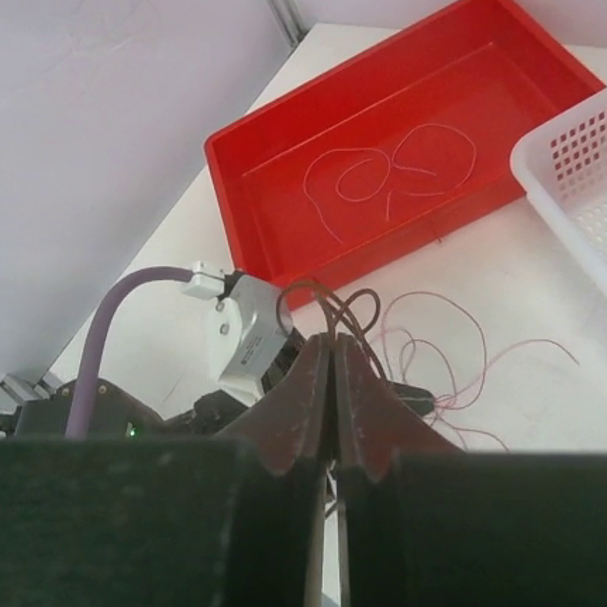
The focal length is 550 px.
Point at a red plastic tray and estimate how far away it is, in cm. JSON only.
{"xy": [424, 113], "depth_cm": 75.3}
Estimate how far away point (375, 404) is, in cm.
9.5
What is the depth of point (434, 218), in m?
0.593
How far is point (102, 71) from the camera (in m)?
0.768
